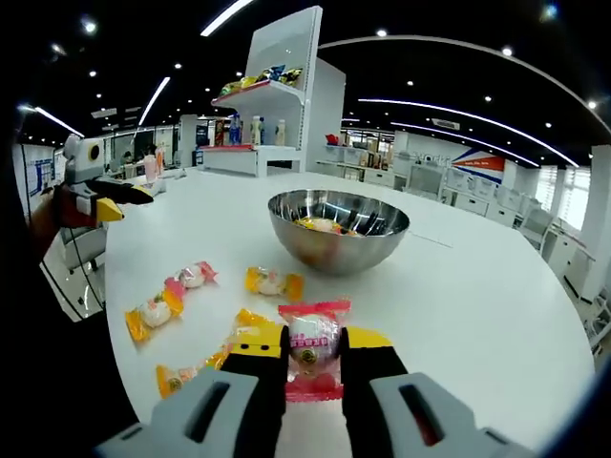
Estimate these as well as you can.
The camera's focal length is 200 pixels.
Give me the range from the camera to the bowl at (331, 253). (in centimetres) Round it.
21 centimetres
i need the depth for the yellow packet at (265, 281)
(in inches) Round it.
9 inches
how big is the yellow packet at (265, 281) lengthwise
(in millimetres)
69 millimetres
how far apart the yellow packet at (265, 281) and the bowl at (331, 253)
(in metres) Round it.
0.08 metres
